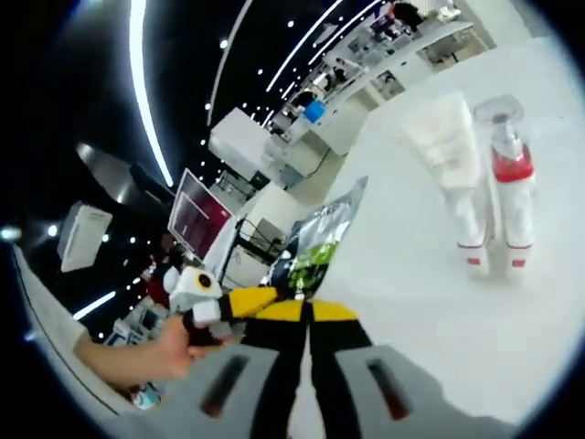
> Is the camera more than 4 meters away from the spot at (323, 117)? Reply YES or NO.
NO
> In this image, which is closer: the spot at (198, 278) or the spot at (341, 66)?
The spot at (198, 278), I think.
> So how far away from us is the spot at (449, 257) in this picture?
Maybe 0.19 meters.
